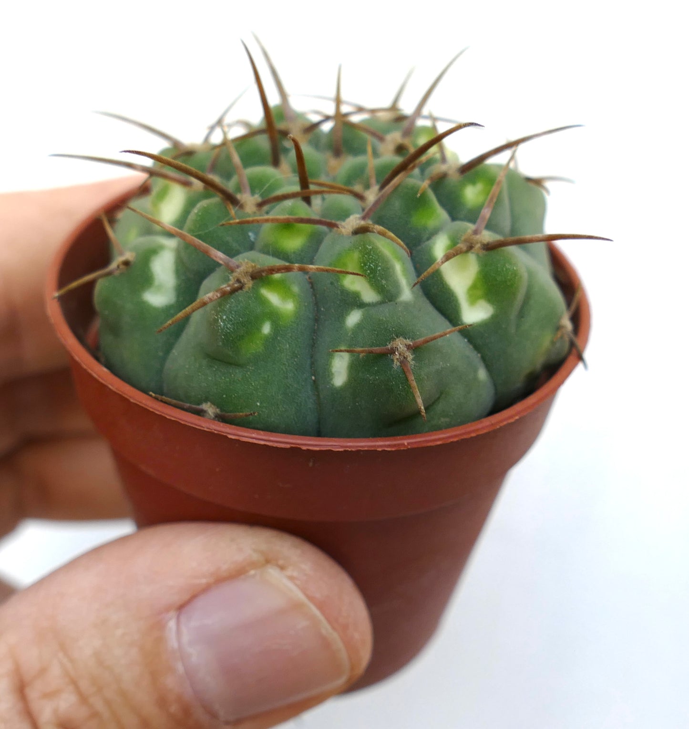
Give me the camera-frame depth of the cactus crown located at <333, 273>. 9.5 centimetres
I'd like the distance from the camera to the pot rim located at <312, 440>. 9.2 centimetres
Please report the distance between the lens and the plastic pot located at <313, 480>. 9.6 centimetres
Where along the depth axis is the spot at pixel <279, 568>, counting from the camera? 10.2 centimetres
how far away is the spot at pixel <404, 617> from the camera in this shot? 12.0 centimetres
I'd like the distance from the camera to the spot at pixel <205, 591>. 10.3 centimetres
